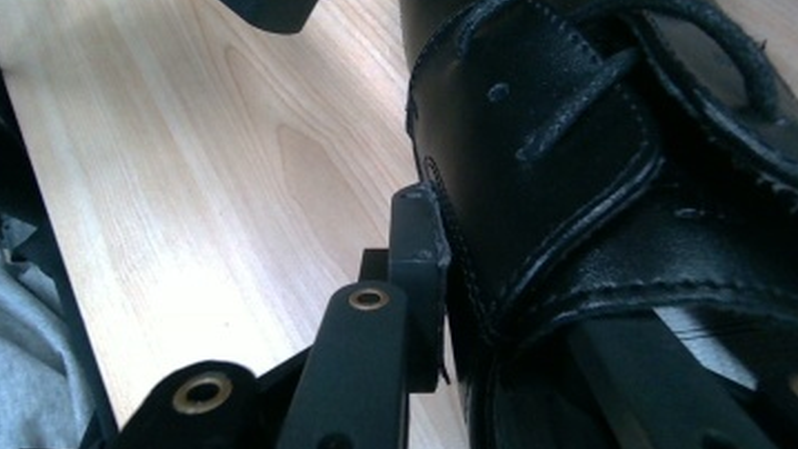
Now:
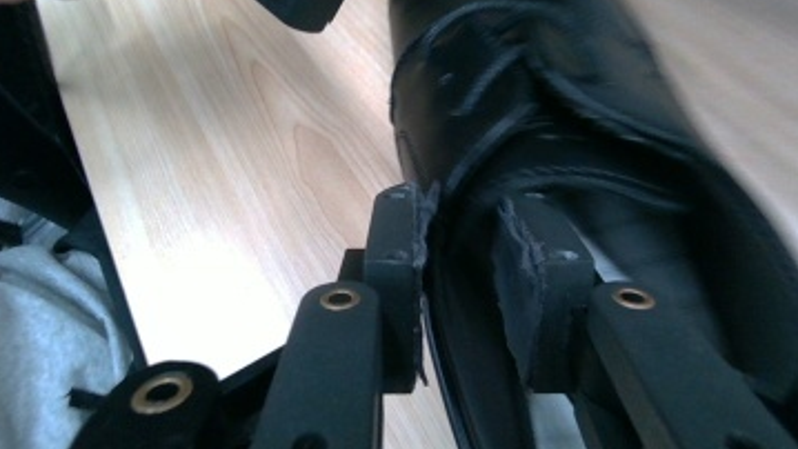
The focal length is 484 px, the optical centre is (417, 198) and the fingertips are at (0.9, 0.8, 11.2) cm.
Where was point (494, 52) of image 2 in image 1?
[577, 57]
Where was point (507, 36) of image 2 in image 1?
[595, 33]
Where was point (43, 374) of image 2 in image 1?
out of view
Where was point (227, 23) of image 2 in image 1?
out of view
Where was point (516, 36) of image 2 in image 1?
[609, 34]
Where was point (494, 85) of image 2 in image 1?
[585, 115]
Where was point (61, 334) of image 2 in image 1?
[9, 377]
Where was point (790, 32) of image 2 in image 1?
out of view
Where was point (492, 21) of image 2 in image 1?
[568, 6]
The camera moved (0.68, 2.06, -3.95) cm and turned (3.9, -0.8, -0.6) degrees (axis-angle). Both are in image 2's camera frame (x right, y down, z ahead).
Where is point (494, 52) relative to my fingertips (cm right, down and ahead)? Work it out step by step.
Match in image 1: (577, 57)
Lens distortion: small
Without the rotation = (577, 57) rotated by (-3.9, 0.8, 0.6) degrees = (583, 93)
Parallax in x = 583 - 494 = 89 px
Pixels from centre = 583 - 417 = 166 px
Depth = (focal length * move right - pixels from centre * move ahead) / parallax = (484 * 0.68 - 166 * (-3.95)) / 89 = (329.12 - (-655.7)) / 89 = 984.82 / 89 = 11.1 cm
Right of the camera = (x - centre x) * depth / focal length = (494 - 417) * 11.1 / 484 = 1.8 cm
Down from the camera = (y - centre y) * depth / focal length = (52 - 198) * 11.1 / 484 = -3.3 cm
From the fingertips = (right, down, depth) - fingertips = (1.8, -3.3, 11.1) - (0.9, 0.8, 11.2) = (0.9, -4.1, -0.1) cm
Is that point where the fingertips would close? no
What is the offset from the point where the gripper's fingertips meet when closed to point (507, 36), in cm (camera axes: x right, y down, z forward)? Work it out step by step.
Match in image 1: (595, 33)
Lens distortion: small
Without the rotation = (595, 33) rotated by (-3.9, 0.8, 0.6) degrees = (601, 70)
Parallax in x = 601 - 507 = 94 px
Pixels from centre = 601 - 417 = 184 px
Depth = (focal length * move right - pixels from centre * move ahead) / parallax = (484 * 0.68 - 184 * (-3.95)) / 94 = (329.12 - (-726.8)) / 94 = 1055.92 / 94 = 11.2 cm
Right of the camera = (x - centre x) * depth / focal length = (507 - 417) * 11.2 / 484 = 2.1 cm
Down from the camera = (y - centre y) * depth / focal length = (36 - 198) * 11.2 / 484 = -3.7 cm
From the fingertips = (right, down, depth) - fingertips = (2.1, -3.7, 11.2) - (0.9, 0.8, 11.2) = (1.2, -4.5, 0.0) cm
Is that point where the fingertips would close? no
